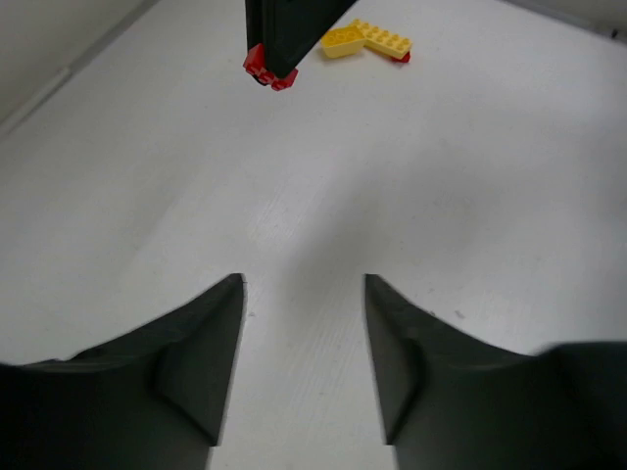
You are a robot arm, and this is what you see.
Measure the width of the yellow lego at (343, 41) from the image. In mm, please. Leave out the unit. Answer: 39
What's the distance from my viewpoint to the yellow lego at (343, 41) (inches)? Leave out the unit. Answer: 20.0
